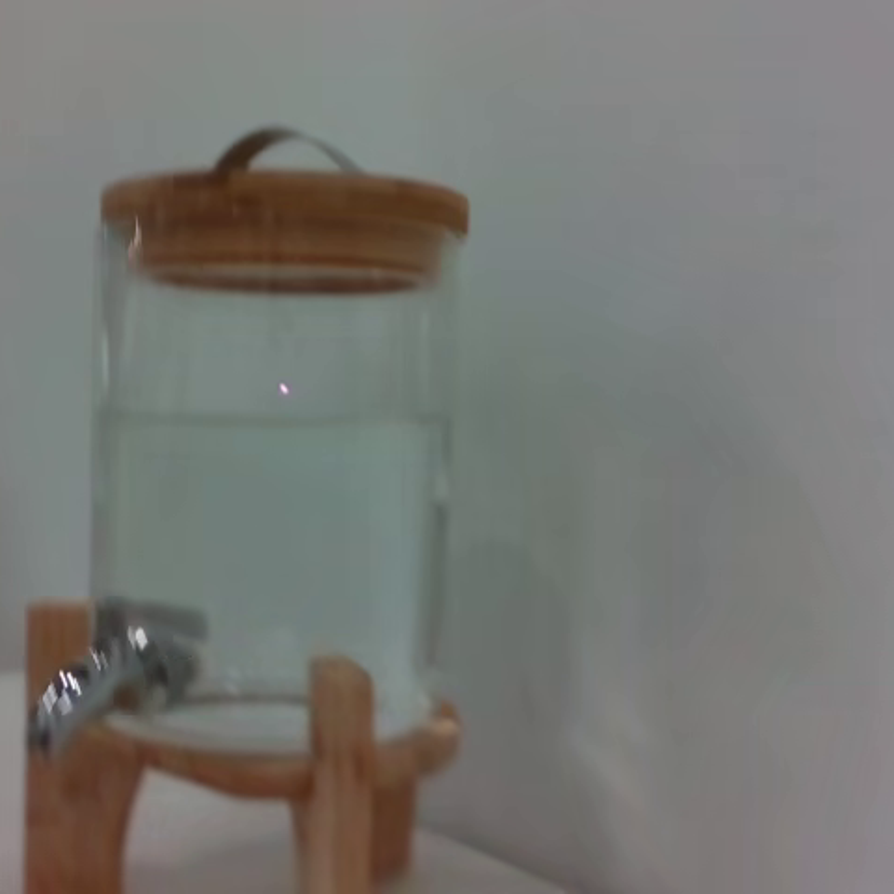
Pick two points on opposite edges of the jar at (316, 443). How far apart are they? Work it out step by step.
Actual size ≈ 14.4 cm
Endpoints: (96, 429), (449, 452)
Size in the image = √((449 - 96)² + (452 - 429)²) = 354 px
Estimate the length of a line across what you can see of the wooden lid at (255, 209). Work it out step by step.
Actual size ≈ 14.4 cm
Endpoints: (103, 206), (466, 214)
Size in the image = √((466 - 103)² + (214 - 206)²) = 363 px
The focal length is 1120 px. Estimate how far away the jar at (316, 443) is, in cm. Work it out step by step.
Distance from the camera = focal length · actual size / size in the image = 1120 · 14.4 / 354 = 45.6 cm
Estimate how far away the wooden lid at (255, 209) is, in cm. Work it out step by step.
Distance from the camera = focal length · actual size / size in the image = 1120 · 14.4 / 363 = 44.4 cm
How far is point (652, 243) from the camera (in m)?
0.527
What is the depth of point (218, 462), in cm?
42.9
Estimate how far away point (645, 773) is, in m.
0.540
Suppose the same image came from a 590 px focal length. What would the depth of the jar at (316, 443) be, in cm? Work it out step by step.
Distance from the camera = focal length · actual size / size in the image = 590 · 14.4 / 354 = 24.0 cm
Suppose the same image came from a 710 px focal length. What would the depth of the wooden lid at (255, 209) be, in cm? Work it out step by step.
Distance from the camera = focal length · actual size / size in the image = 710 · 14.4 / 363 = 28.2 cm
